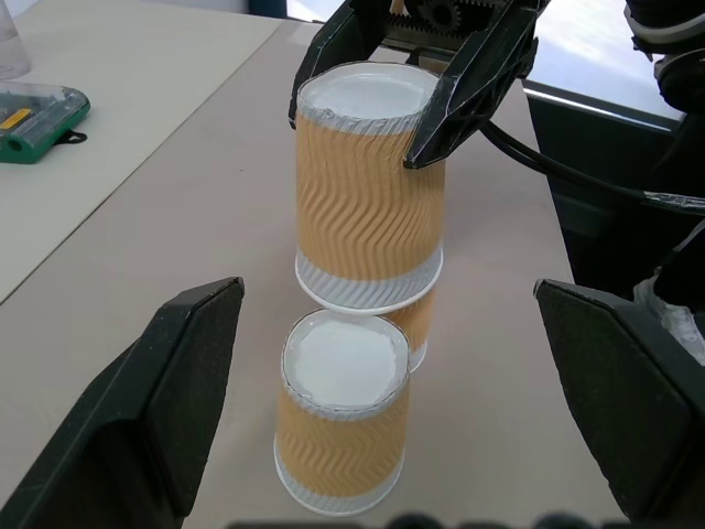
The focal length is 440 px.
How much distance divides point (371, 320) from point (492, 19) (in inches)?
4.83

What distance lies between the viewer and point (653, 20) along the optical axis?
301mm

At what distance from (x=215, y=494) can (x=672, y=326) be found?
1.24 m

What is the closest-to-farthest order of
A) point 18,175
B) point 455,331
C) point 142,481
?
1. point 142,481
2. point 455,331
3. point 18,175

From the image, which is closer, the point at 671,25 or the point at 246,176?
the point at 671,25

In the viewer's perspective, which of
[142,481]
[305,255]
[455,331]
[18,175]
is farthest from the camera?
[18,175]

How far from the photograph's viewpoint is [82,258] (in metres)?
0.31

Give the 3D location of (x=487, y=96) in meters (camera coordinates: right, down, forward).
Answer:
(0.046, -0.057, 0.145)

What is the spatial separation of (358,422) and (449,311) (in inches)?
5.91

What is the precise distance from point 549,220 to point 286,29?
0.55 meters

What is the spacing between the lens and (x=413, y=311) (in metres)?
0.22

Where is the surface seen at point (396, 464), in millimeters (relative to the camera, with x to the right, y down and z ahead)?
(21, 94, 204)

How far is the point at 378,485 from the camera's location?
19.8 cm

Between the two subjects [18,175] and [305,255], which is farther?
[18,175]

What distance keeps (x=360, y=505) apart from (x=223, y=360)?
0.15 m

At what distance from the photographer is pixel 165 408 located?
0.209 feet

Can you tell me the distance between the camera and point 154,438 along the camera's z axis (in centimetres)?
6.1

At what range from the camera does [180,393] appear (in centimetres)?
6.8

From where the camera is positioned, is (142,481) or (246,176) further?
(246,176)

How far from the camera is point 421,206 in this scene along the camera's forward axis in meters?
0.16

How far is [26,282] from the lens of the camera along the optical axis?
295 mm

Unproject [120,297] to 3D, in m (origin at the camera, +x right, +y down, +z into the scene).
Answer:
(-0.156, 0.021, 0.291)

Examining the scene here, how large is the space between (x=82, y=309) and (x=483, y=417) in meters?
0.26
